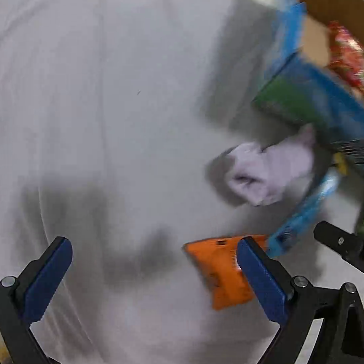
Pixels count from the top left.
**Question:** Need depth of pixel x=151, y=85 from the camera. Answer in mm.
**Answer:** 199

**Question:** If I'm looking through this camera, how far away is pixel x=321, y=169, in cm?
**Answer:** 19

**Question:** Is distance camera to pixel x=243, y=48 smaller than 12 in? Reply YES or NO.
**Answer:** YES

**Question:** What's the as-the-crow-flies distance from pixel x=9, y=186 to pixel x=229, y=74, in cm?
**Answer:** 33

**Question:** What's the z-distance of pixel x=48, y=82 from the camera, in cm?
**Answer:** 21

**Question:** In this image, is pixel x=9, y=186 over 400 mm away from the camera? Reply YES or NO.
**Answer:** NO

